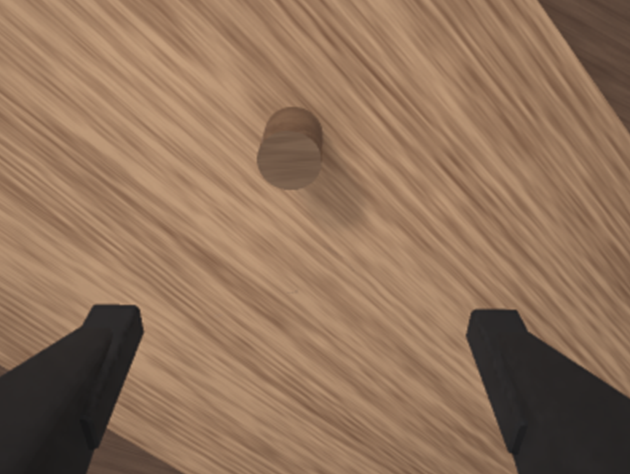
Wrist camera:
Operator: Going by depth from the camera, is the cylinder @ x=291, y=149 the nearer one relative to the spot at x=271, y=272?
Robot: Yes.
Operator: What's the length of the vector from the cylinder @ x=291, y=149 to the spot at x=271, y=272? Reply in plain English.
Robot: roughly 0.081 metres
Operator: Estimate depth: the spot at x=158, y=449. Reply in plain English.
Robot: Depth: 0.332 metres.
Operator: How much further from the camera does the spot at x=115, y=252 appear to be than the spot at x=326, y=133? Reply in plain English.
Robot: 0.036 metres.
Operator: Determine the additional camera distance of the spot at x=200, y=292 over the spot at x=476, y=63. Reply in plain English.
Robot: Just about 0.065 metres.
Operator: What's the distance from my viewpoint to the spot at x=405, y=174? Reply in plain English.
Robot: That's 0.222 metres.
